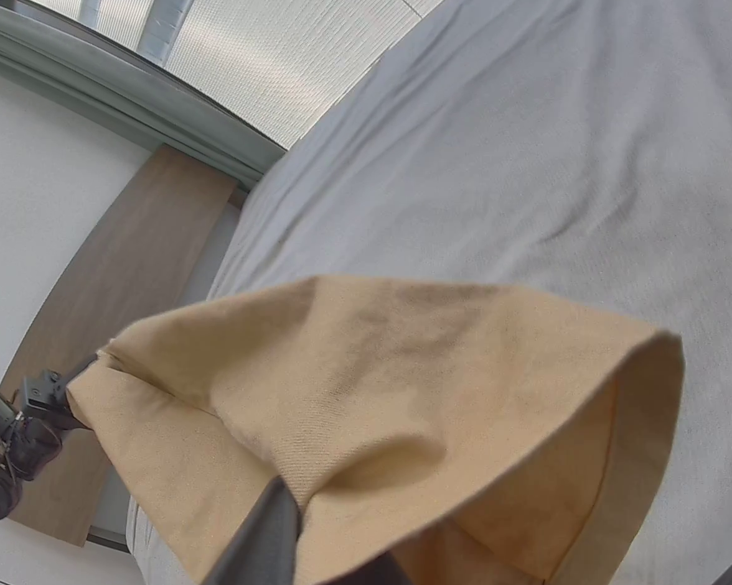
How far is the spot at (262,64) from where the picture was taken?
~1052 mm.
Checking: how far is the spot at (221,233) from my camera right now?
~1251 mm.
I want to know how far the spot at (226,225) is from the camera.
~1285 mm.
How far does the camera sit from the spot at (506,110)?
~319 mm.
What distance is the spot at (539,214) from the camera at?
~234 mm.
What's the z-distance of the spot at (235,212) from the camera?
~1340 mm.
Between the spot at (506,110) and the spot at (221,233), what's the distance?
~1203 mm.
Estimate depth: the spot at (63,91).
~861 mm.
